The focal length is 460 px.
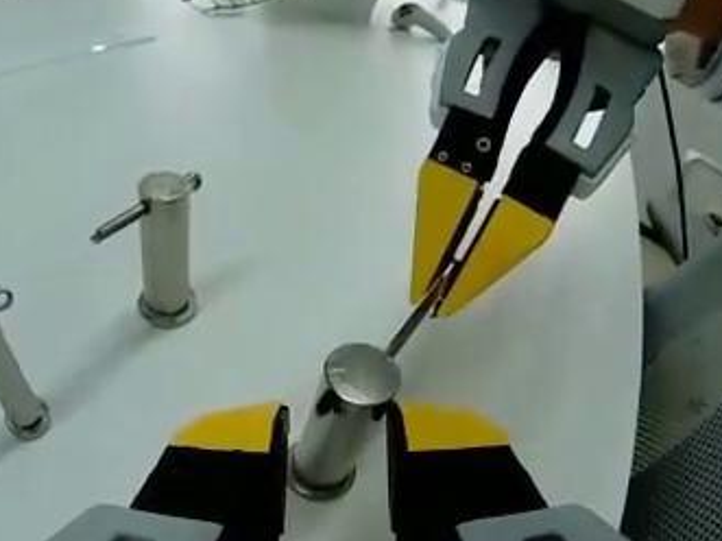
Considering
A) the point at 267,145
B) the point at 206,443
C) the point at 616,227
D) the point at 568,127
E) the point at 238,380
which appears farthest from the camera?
the point at 616,227

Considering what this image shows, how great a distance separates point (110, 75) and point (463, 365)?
39.7 cm

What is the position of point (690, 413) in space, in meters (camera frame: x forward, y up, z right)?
(0.208, -0.089, 0.188)

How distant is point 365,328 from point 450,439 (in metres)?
0.12

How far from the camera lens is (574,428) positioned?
195 mm

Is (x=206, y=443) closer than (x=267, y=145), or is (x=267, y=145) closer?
(x=206, y=443)

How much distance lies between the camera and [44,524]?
0.11 meters

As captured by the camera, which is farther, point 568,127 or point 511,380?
point 511,380

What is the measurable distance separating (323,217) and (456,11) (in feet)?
4.19

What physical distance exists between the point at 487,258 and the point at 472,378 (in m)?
0.08

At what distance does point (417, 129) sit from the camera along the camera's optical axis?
16.41 inches

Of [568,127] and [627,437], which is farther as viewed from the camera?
[627,437]

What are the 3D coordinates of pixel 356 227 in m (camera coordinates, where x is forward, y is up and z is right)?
(0.274, 0.025, -0.002)

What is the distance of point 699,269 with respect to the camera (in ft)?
0.84

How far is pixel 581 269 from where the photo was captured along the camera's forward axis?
30.1cm

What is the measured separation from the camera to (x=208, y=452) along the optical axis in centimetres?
8.6

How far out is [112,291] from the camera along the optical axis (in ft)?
0.62

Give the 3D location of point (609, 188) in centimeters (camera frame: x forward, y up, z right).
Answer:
(43.5, 7.8, 26.5)

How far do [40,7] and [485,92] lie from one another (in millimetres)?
760

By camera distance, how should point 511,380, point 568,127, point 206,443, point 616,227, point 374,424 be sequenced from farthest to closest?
1. point 616,227
2. point 511,380
3. point 568,127
4. point 374,424
5. point 206,443

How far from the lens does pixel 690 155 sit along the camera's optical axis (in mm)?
1299

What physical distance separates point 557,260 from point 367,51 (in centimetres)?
45.0

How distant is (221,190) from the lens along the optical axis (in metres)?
0.27
